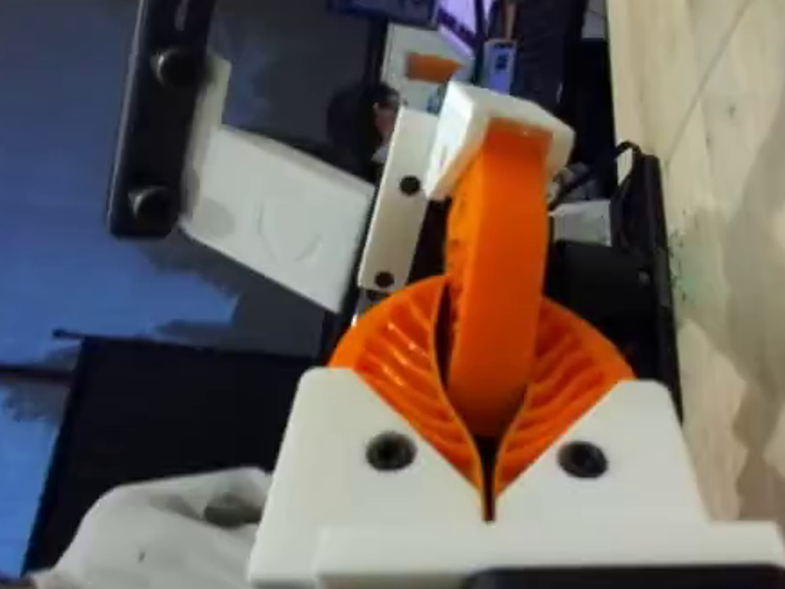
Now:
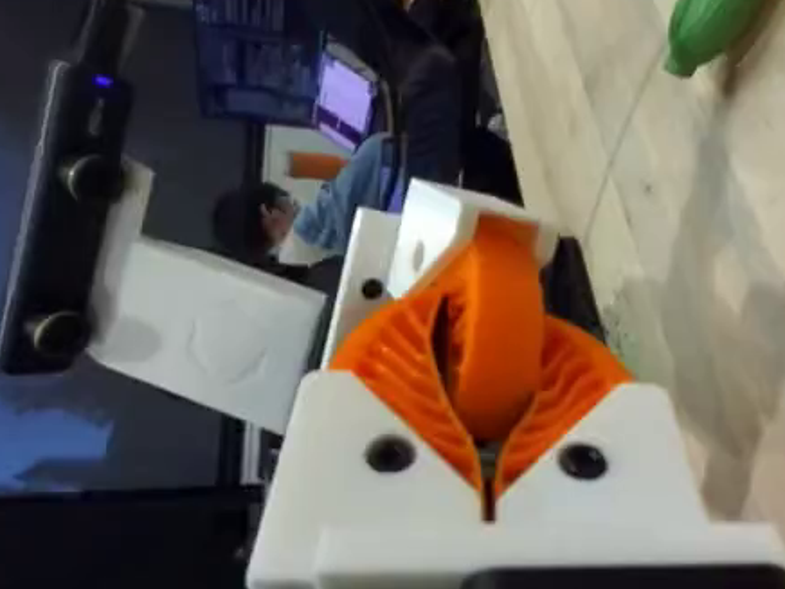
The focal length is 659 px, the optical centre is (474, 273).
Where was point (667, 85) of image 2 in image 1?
[768, 2]
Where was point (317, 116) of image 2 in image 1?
[437, 17]
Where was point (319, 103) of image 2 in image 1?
[440, 4]
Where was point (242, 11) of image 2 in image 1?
out of view
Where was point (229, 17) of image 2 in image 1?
out of view
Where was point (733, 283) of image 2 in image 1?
out of view
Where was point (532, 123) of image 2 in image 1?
[632, 36]
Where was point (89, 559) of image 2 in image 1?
[206, 409]
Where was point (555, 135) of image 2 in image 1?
[654, 49]
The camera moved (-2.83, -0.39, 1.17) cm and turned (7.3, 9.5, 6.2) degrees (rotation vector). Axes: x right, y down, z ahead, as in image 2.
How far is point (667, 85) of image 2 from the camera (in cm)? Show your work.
Same point in image 1: (768, 2)
Lens distortion: small
Corrected for the turn = (768, 2) rotated by (-7.3, -9.5, -6.2) degrees = (612, 86)
Disparity in x = 612 − 667 = -55 px
Pixels from centre = 612 − 474 = 138 px
Depth = (focal length × move right − pixels from centre × move ahead) / disparity = (659 × (-2.83) − 138 × 1.17) / (-55) = (-1864.97 − 161.46) / (-55) = -2026.43 / (-55) = 36.8 cm
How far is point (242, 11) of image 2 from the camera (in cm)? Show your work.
Same point in image 1: out of view, so can't triangulate
Estimated depth ≈ 154.0 cm
